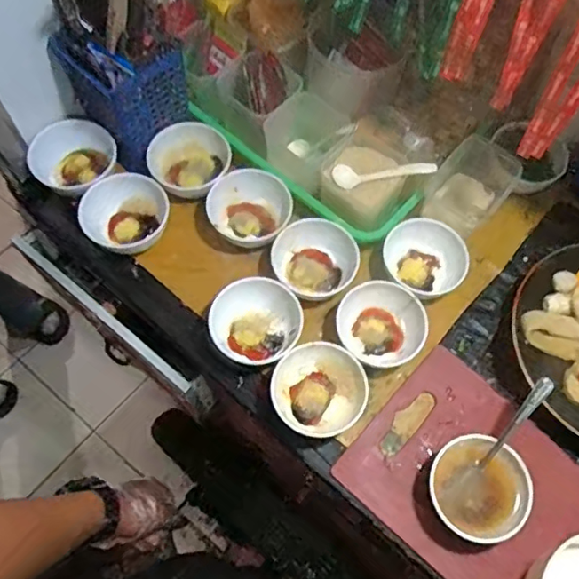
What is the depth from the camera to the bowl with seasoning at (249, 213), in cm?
64.8
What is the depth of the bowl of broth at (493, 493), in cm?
54.0
